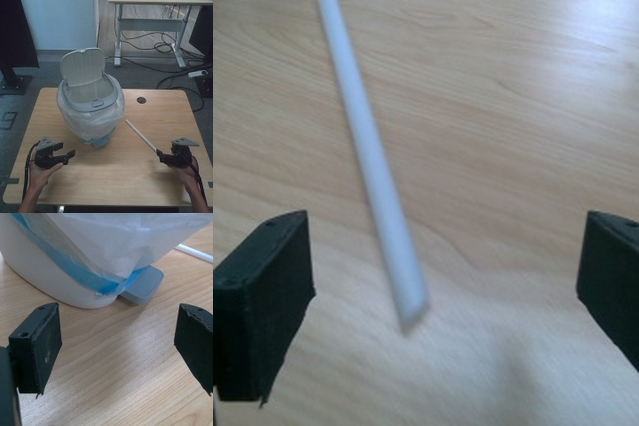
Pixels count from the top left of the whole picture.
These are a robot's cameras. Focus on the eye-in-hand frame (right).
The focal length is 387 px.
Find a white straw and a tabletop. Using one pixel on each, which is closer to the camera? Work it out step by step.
White straw: pixel (377, 178), depth ≈ 17.1 cm
Tabletop: pixel (586, 107), depth ≈ 19.9 cm
Compare the depths: 17.1 < 19.9
Answer: white straw
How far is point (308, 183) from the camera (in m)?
0.177
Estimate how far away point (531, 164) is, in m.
0.180
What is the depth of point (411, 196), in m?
0.172
